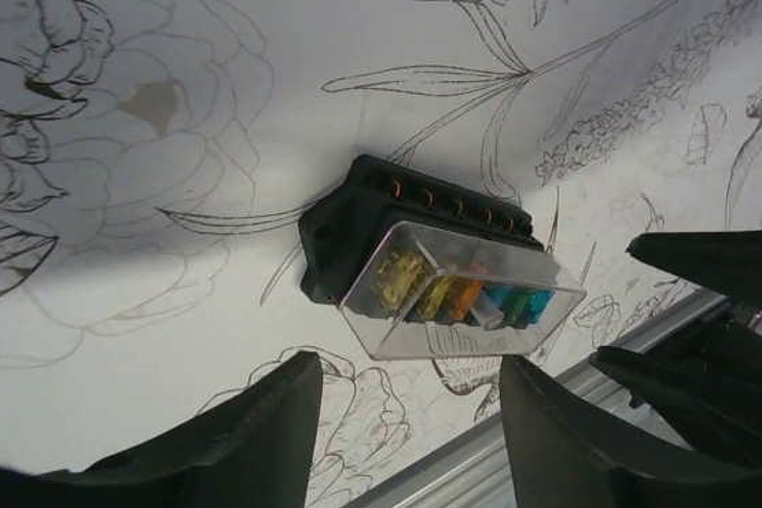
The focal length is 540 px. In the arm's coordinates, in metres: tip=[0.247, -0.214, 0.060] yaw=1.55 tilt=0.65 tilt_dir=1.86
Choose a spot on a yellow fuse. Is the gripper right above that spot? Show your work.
Yellow fuse: at (401, 269)
Spot straight below the gripper: (324, 291)
Error right in the image ≈ 0.018 m
Error up in the image ≈ 0.011 m
Image right, in the arm's axes = (cos(yaw), sin(yaw)) = (cos(1.55), sin(1.55)) = (0.021, 1.000)
Image up, in the arm's axes = (-sin(yaw), cos(yaw)) = (-1.000, 0.021)
Move = error right · image right + error up · image up = 0.018 · (0.021, 1.000) + 0.011 · (-1.000, 0.021) = (-0.011, 0.018) m
Target = tip + move = (0.247, -0.214) + (-0.011, 0.018) = (0.236, -0.196) m
Length of the move = √((-0.011)² + 0.018²) = 0.021 m
Lined up (within 0.02 m)? 0.021 ≥ 0.02, so no
